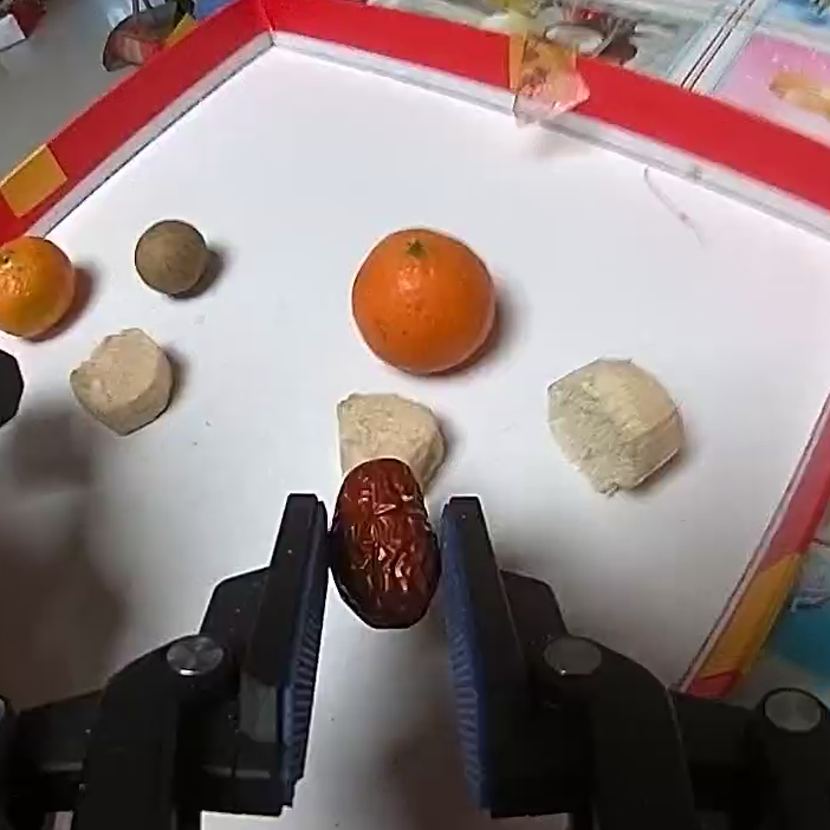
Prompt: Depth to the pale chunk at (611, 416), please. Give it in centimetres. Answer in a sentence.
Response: From where the picture was taken, the pale chunk at (611, 416) is about 13.4 centimetres away.

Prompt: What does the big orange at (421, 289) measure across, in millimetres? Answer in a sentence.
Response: The width of the big orange at (421, 289) is 33 millimetres.

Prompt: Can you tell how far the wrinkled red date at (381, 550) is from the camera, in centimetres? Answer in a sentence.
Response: The wrinkled red date at (381, 550) has a depth from the camera of 11.4 centimetres.

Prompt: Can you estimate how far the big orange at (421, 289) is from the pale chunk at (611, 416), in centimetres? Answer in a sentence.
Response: Between the pale chunk at (611, 416) and the big orange at (421, 289), the distance is 4.9 centimetres.

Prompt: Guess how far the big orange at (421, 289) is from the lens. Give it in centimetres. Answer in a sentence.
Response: The camera is separated from the big orange at (421, 289) by 15.6 centimetres.

